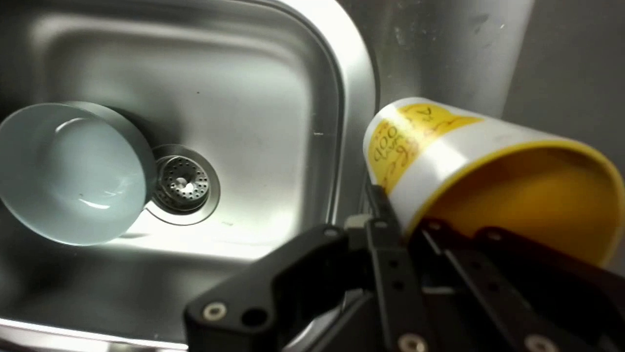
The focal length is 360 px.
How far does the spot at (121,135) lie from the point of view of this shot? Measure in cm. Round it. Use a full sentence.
In camera coordinates, the spot at (121,135) has a depth of 41 centimetres.
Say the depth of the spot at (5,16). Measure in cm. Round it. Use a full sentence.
From where the picture was taken, the spot at (5,16) is about 40 centimetres away.
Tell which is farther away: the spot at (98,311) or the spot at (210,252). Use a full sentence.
Of the spot at (98,311) and the spot at (210,252), the one farther from the camera is the spot at (210,252).
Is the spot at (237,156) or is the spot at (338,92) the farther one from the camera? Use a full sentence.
Depth comparison of the spot at (237,156) and the spot at (338,92): the farther is the spot at (237,156).
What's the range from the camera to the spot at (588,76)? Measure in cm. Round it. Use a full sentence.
Looking through the camera, the spot at (588,76) is about 31 centimetres away.
